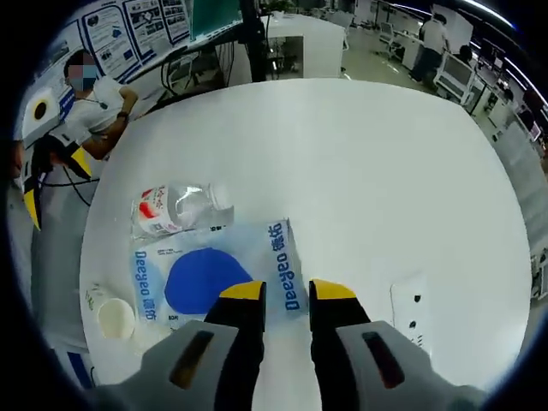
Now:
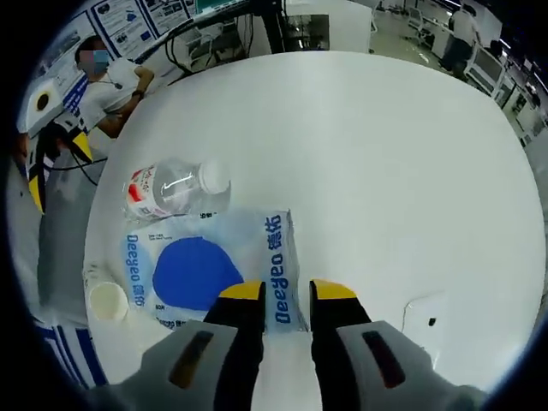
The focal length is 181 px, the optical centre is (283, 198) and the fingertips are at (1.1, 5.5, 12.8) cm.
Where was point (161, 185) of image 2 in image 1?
[174, 202]
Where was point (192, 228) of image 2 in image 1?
[202, 240]
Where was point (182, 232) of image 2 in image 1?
[192, 245]
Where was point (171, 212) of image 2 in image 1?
[182, 228]
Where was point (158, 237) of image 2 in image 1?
[169, 252]
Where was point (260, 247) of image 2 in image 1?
[266, 251]
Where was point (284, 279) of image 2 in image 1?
[291, 272]
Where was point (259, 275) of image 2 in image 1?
[266, 274]
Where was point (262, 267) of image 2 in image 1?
[269, 267]
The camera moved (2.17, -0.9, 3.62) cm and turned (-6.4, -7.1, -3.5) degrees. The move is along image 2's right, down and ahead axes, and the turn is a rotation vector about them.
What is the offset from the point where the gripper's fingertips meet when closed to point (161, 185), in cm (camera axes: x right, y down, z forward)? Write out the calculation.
Match in image 1: (174, 202)
Lens distortion: too large to triangulate
Depth by eye ≈ 14.1 cm
Right of the camera ≈ -11.5 cm
Down from the camera ≈ -1.3 cm
From the fingertips = (right, down, depth) − fingertips = (-11.5, -1.3, 14.1) − (1.1, 5.5, 12.8) = (-12.6, -6.8, 1.3) cm
If I closed now, would that point be between the fingertips? no
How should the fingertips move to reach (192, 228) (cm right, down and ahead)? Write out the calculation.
Match in image 1: (202, 240)
Lens distortion: small
Corrected for the turn = (202, 240) rotated by (6.4, 7.1, 3.5) degrees = (227, 214)
Shift in x = 227 − 192 = 35 px
Pixels from centre = 227 − 283 = -56 px
Depth = (focal length × move right − pixels from centre × move ahead) / shift = (181 × 2.17 − (-56) × 3.62) / 35 = (392.77 − (-202.72)) / 35 = 595.49 / 35 = 17.0 cm
Right of the camera ≈ -9.6 cm
Down from the camera ≈ 3.1 cm
From the fingertips = (right, down, depth) − fingertips = (-9.6, 3.1, 17.0) − (1.1, 5.5, 12.8) = (-10.7, -2.4, 4.2) cm
If I closed now, would that point be between the fingertips? no
